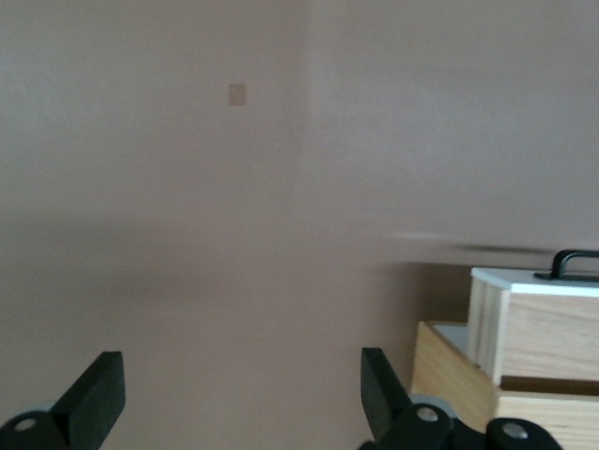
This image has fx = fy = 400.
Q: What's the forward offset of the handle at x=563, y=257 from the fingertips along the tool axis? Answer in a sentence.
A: The forward offset of the handle at x=563, y=257 from the gripper's fingertips along the tool axis is 10.7 in.
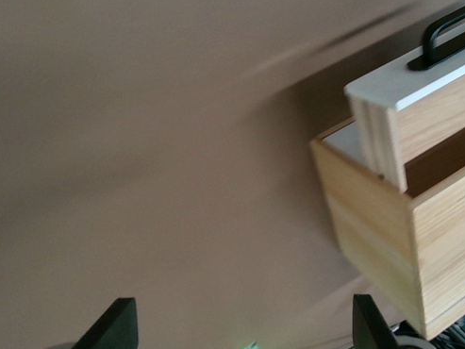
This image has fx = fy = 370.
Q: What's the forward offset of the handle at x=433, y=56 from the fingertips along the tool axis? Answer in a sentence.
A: The forward offset of the handle at x=433, y=56 from the gripper's fingertips along the tool axis is 8.1 in.
